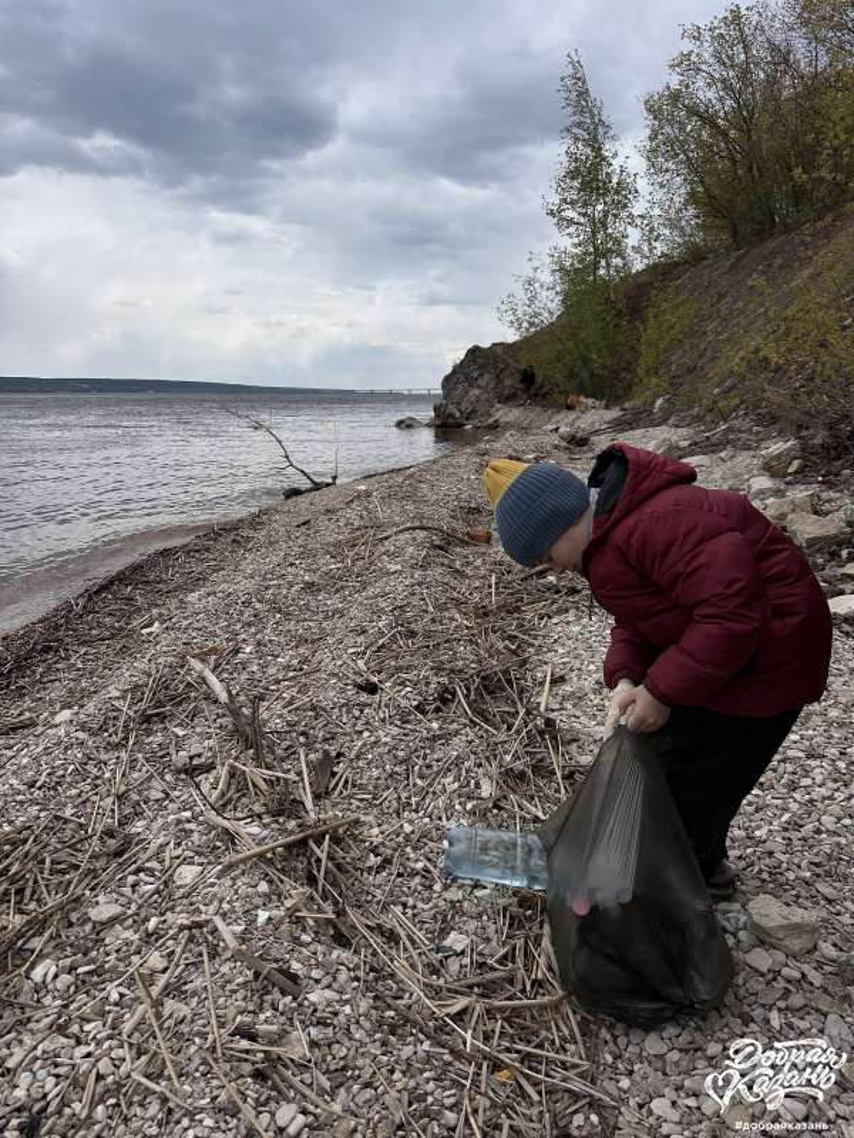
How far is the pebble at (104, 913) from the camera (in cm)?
296.1
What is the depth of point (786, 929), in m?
2.648
